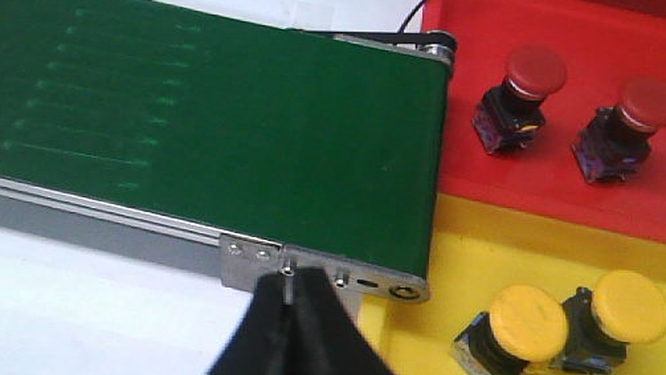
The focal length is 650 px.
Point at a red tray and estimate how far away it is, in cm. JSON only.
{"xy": [621, 20], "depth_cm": 54.2}
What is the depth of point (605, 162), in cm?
43.2
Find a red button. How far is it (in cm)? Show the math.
Pixel: (535, 70)
Opposite edges: (507, 72), (566, 72)
Apparent span = 566 - 507 = 59 px
True span ≈ 3.6 cm
Distance = focal length * true span / apparent span = 650 * 3.6 / 59 = 39.7 cm
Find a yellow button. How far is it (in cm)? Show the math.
Pixel: (629, 306)
Opposite edges: (631, 272), (631, 342)
Apparent span = 342 - 272 = 70 px
True span ≈ 3.5 cm
Distance = focal length * true span / apparent span = 650 * 3.5 / 70 = 32.5 cm
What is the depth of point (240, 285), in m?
0.393
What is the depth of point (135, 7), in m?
0.423
